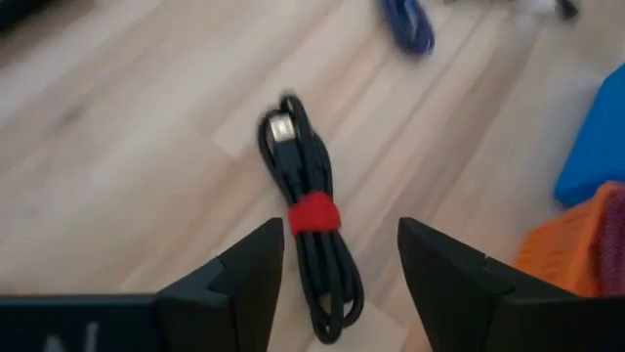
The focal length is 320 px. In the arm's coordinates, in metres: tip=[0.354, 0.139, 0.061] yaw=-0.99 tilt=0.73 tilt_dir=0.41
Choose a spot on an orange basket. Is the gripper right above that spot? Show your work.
Orange basket: at (557, 258)
Where the gripper would land: (319, 255)
Error right in the image ≈ 0.115 m
Error up in the image ≈ -0.003 m
Image right, in the arm's axes = (cos(yaw), sin(yaw)) = (cos(-0.99), sin(-0.99)) = (0.549, -0.836)
Image up, in the arm's axes = (-sin(yaw), cos(yaw)) = (0.836, 0.549)
Move = error right × image right + error up × image up = 0.115 × (0.549, -0.836) + (-0.003) × (0.836, 0.549) = (0.061, -0.098) m
Goal = tip + move = (0.354, 0.139) + (0.061, -0.098) = (0.415, 0.041) m
Length of the move = √(0.061² + (-0.098)²) = 0.115 m
Lined up (within 0.02 m)? 0.115 ≥ 0.02, so no
